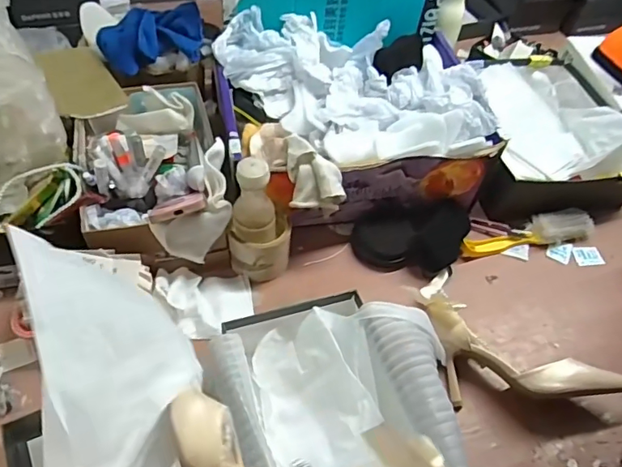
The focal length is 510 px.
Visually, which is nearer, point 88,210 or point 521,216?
point 88,210

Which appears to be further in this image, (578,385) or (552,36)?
(552,36)

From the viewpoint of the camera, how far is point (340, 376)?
0.59 meters

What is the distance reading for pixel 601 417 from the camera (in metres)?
0.67

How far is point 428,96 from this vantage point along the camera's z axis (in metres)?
0.76

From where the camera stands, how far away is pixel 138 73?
84.1cm

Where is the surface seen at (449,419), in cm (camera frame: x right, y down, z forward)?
(14.6, 19.7, 52.8)

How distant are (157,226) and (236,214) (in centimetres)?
10.6

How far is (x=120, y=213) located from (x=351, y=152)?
0.33 metres

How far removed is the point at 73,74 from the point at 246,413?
594 millimetres

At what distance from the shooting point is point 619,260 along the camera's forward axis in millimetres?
825

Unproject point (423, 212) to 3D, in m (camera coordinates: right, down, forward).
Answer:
(0.172, -0.029, 0.802)

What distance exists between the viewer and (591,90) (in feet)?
3.13

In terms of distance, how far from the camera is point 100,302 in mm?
416

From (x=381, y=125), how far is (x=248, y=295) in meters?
0.32

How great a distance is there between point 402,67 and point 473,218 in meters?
0.27

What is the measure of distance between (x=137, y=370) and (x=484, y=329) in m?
0.51

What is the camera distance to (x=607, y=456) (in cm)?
61.9

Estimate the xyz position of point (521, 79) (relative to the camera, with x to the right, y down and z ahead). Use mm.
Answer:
(376, -272, 954)

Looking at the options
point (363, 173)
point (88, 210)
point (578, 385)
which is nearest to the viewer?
point (578, 385)

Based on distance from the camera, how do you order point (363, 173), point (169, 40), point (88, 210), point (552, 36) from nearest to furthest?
point (88, 210)
point (363, 173)
point (169, 40)
point (552, 36)

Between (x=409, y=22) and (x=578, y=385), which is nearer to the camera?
(x=578, y=385)

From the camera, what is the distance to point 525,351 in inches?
27.48
